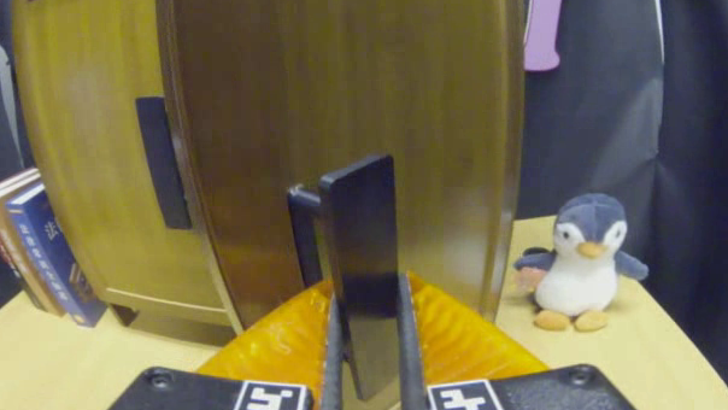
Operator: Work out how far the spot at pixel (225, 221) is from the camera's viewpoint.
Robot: Somewhere near 11.3 cm.
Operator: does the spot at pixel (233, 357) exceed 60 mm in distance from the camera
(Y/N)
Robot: Y.
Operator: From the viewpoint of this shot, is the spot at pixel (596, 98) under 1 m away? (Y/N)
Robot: Y.
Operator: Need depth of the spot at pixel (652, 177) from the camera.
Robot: Estimated at 78.2 cm.
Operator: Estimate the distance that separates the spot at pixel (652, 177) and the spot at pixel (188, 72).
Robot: I'd say 104.2 cm.
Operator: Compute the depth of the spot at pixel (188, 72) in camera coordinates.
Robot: I'd estimate 8.8 cm.
